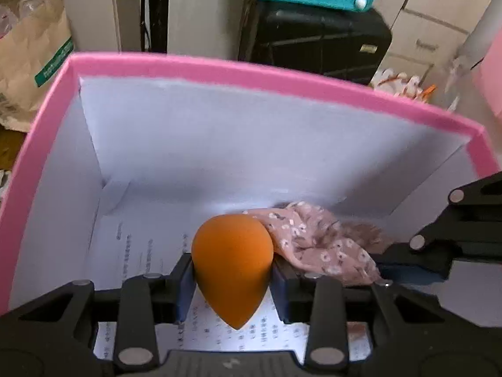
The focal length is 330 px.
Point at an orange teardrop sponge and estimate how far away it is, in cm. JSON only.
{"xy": [231, 247], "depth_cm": 14.0}
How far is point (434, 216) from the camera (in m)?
0.168
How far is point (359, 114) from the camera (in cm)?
13.7
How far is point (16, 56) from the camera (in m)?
0.618
